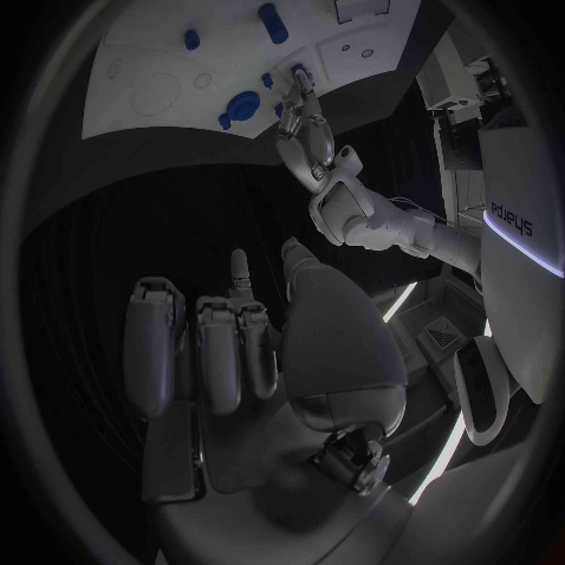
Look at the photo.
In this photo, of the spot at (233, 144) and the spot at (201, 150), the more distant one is the spot at (233, 144).
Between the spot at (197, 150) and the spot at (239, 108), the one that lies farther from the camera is the spot at (197, 150).
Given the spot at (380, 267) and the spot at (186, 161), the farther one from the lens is the spot at (380, 267).
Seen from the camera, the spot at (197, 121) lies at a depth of 194 millimetres.
